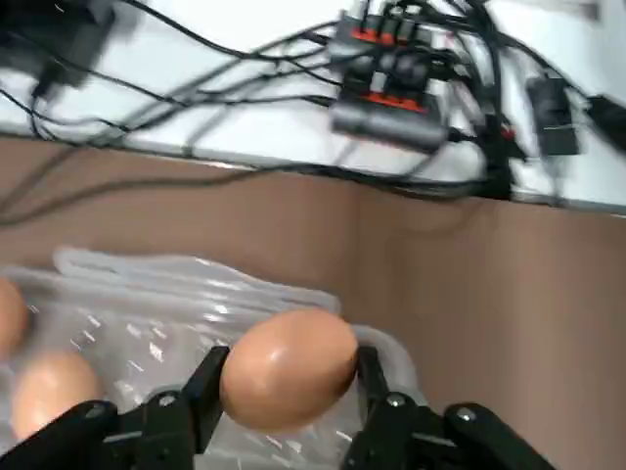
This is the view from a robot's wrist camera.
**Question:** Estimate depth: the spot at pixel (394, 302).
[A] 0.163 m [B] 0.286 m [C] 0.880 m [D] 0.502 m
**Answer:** [B]

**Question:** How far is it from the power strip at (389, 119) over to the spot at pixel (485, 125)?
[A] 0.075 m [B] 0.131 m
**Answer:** [A]

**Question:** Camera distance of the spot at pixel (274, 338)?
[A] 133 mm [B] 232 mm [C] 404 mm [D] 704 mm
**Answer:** [A]

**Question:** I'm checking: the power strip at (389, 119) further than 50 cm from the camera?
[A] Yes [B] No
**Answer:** [B]

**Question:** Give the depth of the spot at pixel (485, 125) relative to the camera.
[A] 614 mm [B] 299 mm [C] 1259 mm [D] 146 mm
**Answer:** [B]

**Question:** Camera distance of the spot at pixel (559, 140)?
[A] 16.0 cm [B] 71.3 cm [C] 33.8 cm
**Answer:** [C]

